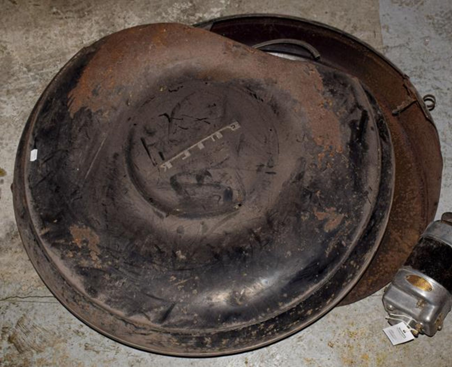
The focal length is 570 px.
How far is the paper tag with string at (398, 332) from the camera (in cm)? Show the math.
Edge pixels: (387, 337), (410, 329)
Real span ~ 7.9 cm
Span in pixels = sqrt((410 - 387)**2 + (337 - 329)**2) = 24 px
Distance from the camera = focal length * real span / span in pixels = 570 * 7.9 / 24 = 187.6 cm
